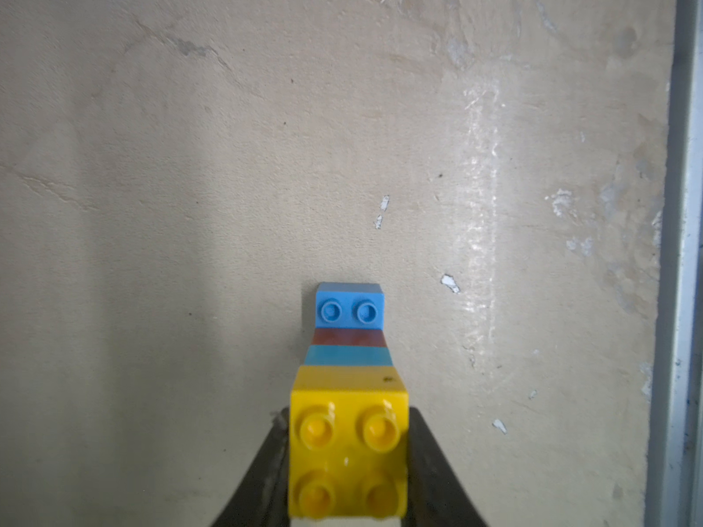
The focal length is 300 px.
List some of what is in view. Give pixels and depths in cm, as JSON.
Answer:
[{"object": "yellow brick", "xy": [348, 461], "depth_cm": 7.4}]

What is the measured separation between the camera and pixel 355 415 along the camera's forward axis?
0.246 feet

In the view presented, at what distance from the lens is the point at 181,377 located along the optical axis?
0.154 meters

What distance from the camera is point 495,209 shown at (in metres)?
0.146

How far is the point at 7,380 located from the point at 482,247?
25.1 cm

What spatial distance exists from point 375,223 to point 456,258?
0.044 metres

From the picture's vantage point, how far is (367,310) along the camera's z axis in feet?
0.424

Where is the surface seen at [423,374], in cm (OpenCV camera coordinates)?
(3.8, 5.4, 15.6)

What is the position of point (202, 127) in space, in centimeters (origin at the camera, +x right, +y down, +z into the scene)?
(-7.1, -6.1, 13.9)

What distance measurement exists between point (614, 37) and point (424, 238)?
127mm

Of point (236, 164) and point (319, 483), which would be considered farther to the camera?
point (236, 164)

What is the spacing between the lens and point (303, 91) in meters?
0.138

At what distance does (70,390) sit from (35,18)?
0.553ft

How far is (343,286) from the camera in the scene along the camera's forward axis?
0.462ft

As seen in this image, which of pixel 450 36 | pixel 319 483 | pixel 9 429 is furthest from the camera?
pixel 9 429

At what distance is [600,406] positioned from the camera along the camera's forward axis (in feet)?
0.526

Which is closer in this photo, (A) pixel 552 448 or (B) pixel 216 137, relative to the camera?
(B) pixel 216 137

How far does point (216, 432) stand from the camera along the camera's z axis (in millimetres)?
158
